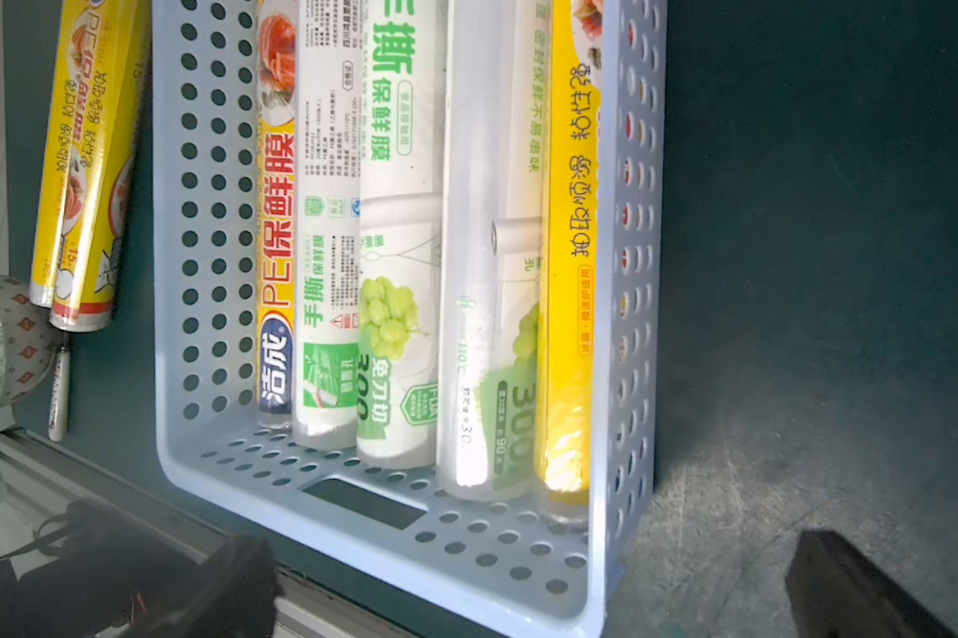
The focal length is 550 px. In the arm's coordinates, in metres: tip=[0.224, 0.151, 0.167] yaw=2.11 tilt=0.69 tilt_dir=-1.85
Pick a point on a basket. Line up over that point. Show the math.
Basket: at (481, 558)
Where the gripper would land: (705, 398)
Gap right in the image ~ -0.067 m
Gap up in the image ~ -0.051 m
Image right, in the arm's axes = (cos(yaw), sin(yaw)) = (cos(2.11), sin(2.11)) = (-0.513, 0.858)
Image up, in the arm's axes = (-sin(yaw), cos(yaw)) = (-0.858, -0.513)
Move = gap right * image right + gap up * image up = -0.067 * (-0.513, 0.858) + (-0.051) * (-0.858, -0.513) = (0.078, -0.031) m
Goal = tip + move = (0.224, 0.151) + (0.078, -0.031) = (0.302, 0.120) m
Distance to move = sqrt(0.078**2 + (-0.031)**2) = 0.084 m
Lined up before moving (within 0.02 m)? 0.084 >= 0.02, so no
